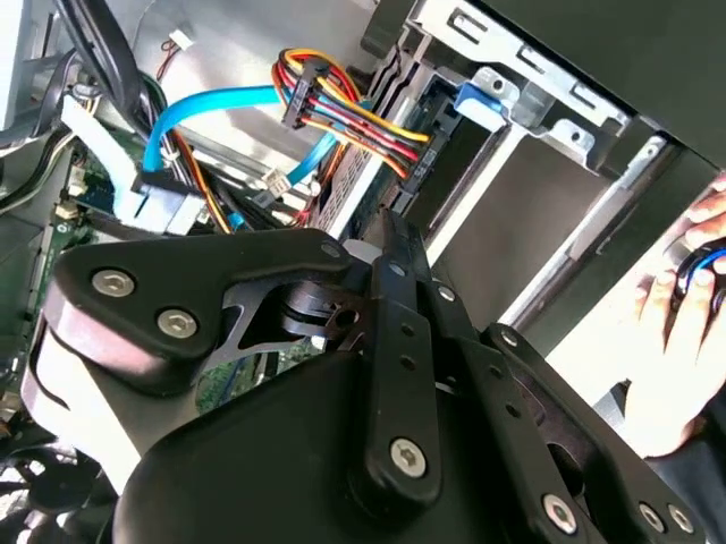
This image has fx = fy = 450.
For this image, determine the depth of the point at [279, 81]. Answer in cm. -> 16.1 cm, roughly.
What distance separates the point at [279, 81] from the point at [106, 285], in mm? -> Just about 113 mm.
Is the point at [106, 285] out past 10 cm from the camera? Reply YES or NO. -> NO.
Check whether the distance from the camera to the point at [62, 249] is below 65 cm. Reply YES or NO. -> YES.
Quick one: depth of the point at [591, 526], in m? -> The depth is 0.070 m.
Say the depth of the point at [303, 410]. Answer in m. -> Close to 0.074 m.
